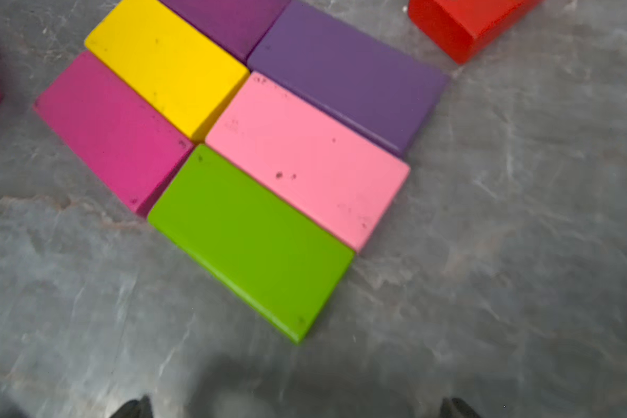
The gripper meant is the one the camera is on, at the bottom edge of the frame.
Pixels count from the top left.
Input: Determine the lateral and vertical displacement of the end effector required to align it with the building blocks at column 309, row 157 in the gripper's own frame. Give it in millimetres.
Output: It's 3 mm to the right and 54 mm up in the gripper's frame.
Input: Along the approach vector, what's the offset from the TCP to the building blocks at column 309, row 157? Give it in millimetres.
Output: The building blocks at column 309, row 157 is 43 mm ahead.
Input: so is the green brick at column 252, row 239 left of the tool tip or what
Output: Yes.
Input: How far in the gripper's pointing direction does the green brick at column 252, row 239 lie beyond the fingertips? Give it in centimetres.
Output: 2.9 cm ahead.
